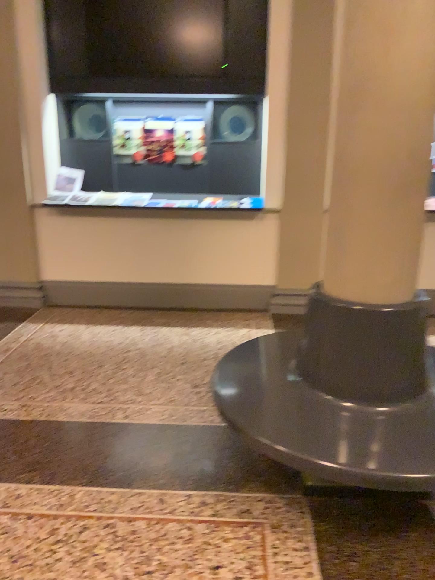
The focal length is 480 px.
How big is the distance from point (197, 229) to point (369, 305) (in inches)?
108

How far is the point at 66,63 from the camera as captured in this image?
4.33 metres

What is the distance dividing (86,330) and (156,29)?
107 inches

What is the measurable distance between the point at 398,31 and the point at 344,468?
1.54m

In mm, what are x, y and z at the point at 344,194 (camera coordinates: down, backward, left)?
(-351, -1905, -505)

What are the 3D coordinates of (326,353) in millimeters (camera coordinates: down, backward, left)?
(293, -2021, -460)

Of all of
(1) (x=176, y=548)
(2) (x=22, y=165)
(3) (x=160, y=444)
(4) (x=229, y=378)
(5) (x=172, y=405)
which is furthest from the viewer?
(2) (x=22, y=165)

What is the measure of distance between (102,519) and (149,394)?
3.46 feet

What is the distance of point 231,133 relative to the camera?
15.5ft

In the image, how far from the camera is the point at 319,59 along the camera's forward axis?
4.01 meters

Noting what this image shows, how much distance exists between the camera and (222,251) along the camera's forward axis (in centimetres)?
456

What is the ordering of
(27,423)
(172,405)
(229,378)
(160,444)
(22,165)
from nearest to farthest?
(229,378), (160,444), (27,423), (172,405), (22,165)

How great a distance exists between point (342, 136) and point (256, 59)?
277 centimetres

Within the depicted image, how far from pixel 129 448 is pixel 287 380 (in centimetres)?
88

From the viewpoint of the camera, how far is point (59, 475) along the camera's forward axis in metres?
2.21

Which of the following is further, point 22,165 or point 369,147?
point 22,165

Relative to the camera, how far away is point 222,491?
211 cm

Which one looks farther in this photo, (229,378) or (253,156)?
(253,156)

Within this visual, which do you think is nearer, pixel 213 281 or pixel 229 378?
pixel 229 378

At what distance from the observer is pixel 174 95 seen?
14.5 feet

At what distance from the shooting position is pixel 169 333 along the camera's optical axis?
397 centimetres

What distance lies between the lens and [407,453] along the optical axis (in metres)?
1.70

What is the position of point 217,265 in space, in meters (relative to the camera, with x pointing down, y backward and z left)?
(-0.18, -4.60, -0.01)
